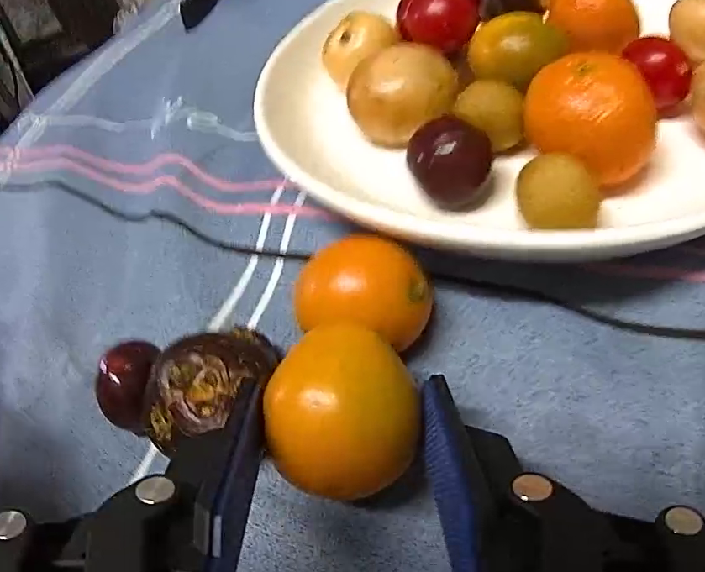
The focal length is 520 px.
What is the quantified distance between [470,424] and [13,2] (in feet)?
6.215

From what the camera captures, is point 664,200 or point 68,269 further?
point 68,269

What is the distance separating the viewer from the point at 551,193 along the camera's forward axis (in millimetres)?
137

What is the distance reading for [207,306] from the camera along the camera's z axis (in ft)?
0.636

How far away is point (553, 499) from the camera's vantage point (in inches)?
2.94

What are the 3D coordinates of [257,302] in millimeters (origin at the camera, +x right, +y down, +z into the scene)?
(-35, 6, 190)

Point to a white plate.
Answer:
(320, 183)

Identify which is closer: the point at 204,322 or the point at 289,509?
the point at 289,509

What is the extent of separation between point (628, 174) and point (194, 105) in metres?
0.241

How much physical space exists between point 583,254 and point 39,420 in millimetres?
209

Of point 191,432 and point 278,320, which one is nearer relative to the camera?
point 191,432

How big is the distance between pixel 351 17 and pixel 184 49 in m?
0.230

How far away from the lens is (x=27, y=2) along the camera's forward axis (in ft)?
4.067

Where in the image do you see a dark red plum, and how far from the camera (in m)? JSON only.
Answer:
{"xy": [120, 383], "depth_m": 0.155}

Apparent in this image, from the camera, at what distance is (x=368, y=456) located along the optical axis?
10.9cm

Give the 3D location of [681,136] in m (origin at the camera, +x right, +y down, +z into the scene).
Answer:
(0.126, -0.055, 0.163)

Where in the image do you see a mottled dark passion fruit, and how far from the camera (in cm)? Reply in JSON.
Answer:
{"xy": [203, 383], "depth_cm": 13.7}

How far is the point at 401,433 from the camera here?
0.113 meters

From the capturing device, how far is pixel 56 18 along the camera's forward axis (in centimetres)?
124.1

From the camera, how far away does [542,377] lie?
0.447ft
